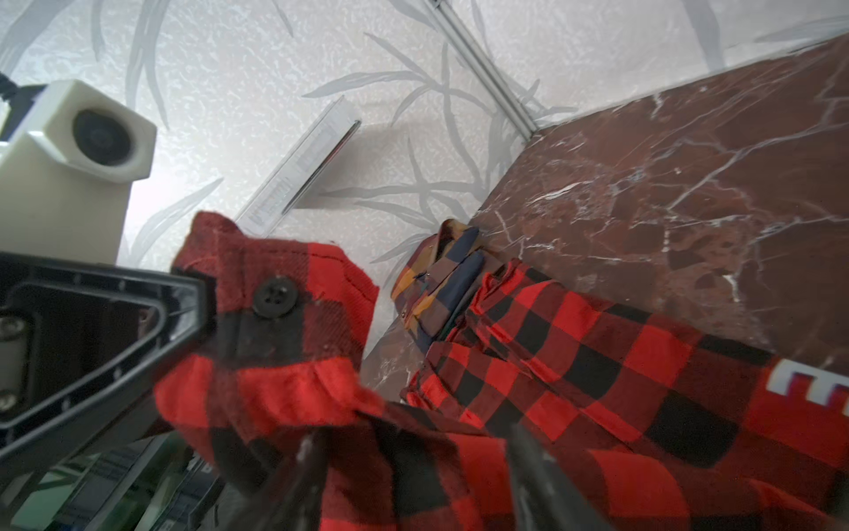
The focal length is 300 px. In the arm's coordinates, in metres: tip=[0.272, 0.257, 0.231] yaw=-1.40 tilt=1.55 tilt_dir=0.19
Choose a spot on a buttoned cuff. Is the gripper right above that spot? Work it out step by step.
Buttoned cuff: pixel (275, 294)
Where the gripper would land: (410, 438)
Offset right in the picture ≈ 0.001 m
Offset up in the picture ≈ 0.017 m
Picture right, in the arm's axes = (cos(yaw), sin(yaw)) = (cos(-1.40), sin(-1.40)) = (0.170, -0.985)
Picture up, in the arm's axes = (-sin(yaw), cos(yaw)) = (0.985, 0.170)
Move = offset right × picture right + offset up × picture up = 0.001 × (0.170, -0.985) + 0.017 × (0.985, 0.170) = (0.017, 0.002) m
Goal = tip + move = (0.272, 0.257) + (0.017, 0.002) = (0.289, 0.259) m
Length of the move = √(0.017² + 0.002²) = 0.017 m
Lined up (within 0.02 m)? 0.017 < 0.02, so yes
